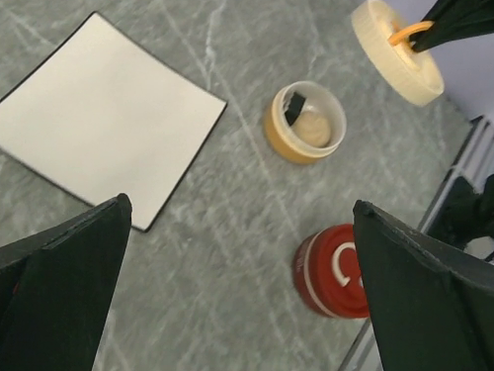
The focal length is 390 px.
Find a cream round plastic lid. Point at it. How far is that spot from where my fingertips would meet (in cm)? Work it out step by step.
Where the fingertips would meet: pixel (241, 207), depth ≈ 14.9 cm
Cream round plastic lid: pixel (412, 74), depth ≈ 32.6 cm
Forward = object depth - fingertip depth = 32.6 - 14.9 = 17.7 cm
Right of the fingertips ≈ 13.8 cm
Down from the fingertips ≈ -9.1 cm
Distance = √(forward² + right² + down²) = √(17.7² + 13.8² + (-9.1)²) = 24.2 cm
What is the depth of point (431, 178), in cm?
69.1
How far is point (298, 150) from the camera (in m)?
0.536
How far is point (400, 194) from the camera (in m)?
0.645
